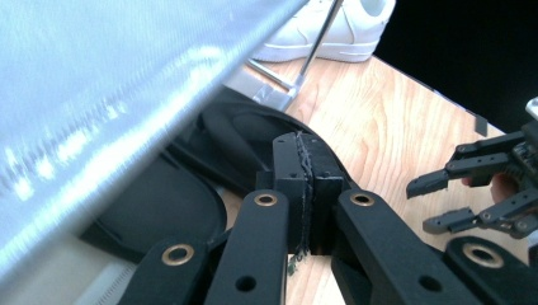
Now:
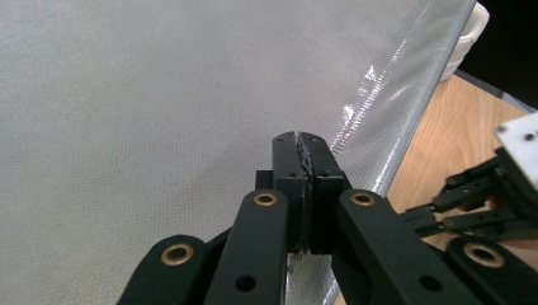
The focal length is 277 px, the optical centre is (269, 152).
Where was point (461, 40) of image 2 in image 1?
[373, 20]
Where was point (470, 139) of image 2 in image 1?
[385, 112]
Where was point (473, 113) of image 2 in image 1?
[389, 90]
